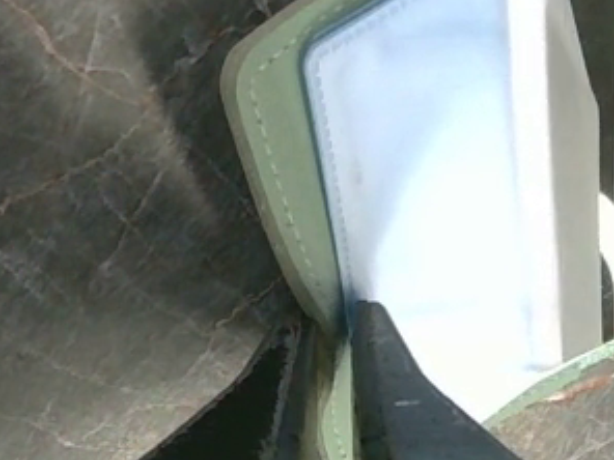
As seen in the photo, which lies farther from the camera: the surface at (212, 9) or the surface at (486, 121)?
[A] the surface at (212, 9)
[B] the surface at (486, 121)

B

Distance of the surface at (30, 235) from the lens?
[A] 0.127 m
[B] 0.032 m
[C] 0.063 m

A

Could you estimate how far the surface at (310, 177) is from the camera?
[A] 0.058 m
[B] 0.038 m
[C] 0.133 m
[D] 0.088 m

C

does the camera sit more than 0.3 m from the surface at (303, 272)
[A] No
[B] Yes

A

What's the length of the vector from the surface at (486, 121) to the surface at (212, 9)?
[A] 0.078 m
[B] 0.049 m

B

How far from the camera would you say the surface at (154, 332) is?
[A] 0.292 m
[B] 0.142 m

B

